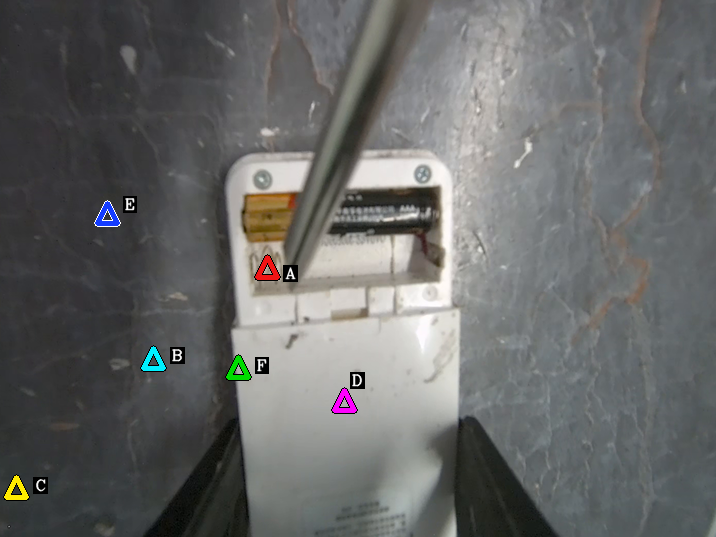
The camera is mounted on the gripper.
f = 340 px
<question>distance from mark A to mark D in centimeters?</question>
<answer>3.4 centimetres</answer>
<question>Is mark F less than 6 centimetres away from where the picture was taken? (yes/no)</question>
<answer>no</answer>
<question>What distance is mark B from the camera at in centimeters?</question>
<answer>9.2 centimetres</answer>
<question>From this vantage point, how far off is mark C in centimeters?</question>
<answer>9.4 centimetres</answer>
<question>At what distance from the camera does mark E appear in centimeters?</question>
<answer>8.2 centimetres</answer>
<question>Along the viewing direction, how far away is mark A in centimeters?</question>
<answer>7.8 centimetres</answer>
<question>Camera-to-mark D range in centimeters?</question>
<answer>8.3 centimetres</answer>
